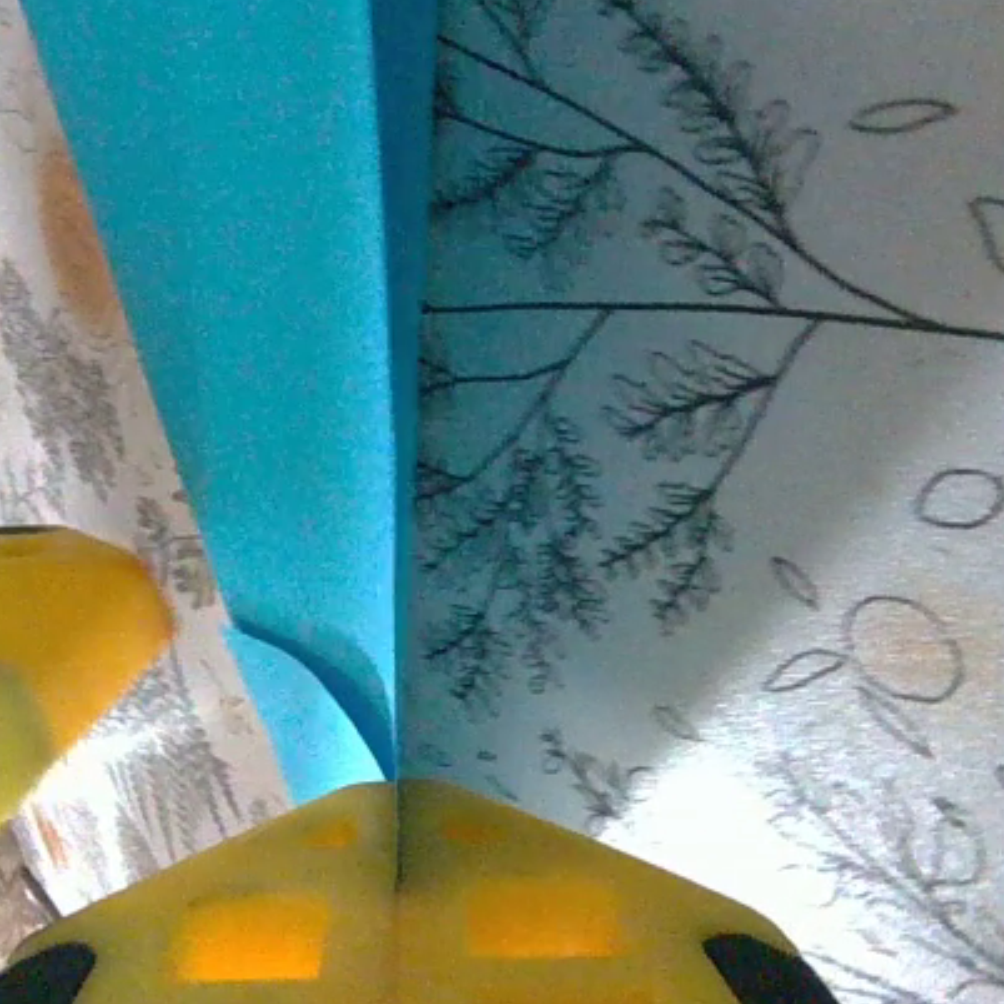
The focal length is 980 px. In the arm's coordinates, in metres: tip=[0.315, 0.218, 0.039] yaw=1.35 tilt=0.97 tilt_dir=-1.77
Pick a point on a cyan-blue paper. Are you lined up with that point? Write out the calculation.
Cyan-blue paper: at (236, 16)
Spot straight below the gripper: (600, 717)
Gap right in the picture ~ -0.056 m
Gap up in the picture ~ 0.070 m
Picture right, in the arm's axes = (cos(yaw), sin(yaw)) = (cos(1.35), sin(1.35)) = (0.219, 0.976)
Picture up, in the arm's axes = (-sin(yaw), cos(yaw)) = (-0.976, 0.219)
Move = gap right * picture right + gap up * picture up = -0.056 * (0.219, 0.976) + 0.070 * (-0.976, 0.219) = (-0.081, -0.039) m
New position = tip + move = (0.315, 0.218) + (-0.081, -0.039) = (0.234, 0.179) m
Distance to move = sqrt((-0.081)**2 + (-0.039)**2) = 0.090 m
Lined up (within 0.02 m)? 0.090 >= 0.02, so no
